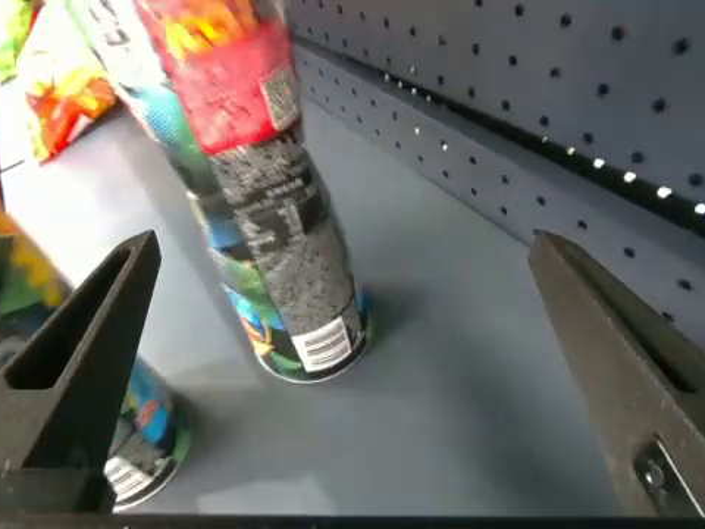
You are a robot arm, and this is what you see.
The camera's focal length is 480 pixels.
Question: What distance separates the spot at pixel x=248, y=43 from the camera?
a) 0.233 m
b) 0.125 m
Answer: b

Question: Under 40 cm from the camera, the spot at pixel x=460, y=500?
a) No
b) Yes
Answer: b

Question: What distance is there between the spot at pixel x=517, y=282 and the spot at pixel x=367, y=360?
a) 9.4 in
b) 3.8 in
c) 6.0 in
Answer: b

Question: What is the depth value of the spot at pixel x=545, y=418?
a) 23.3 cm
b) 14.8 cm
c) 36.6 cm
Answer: a

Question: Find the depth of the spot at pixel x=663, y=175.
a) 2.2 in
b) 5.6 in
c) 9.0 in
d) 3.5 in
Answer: c

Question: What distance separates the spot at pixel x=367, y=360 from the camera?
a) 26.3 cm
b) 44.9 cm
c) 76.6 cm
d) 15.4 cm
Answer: a

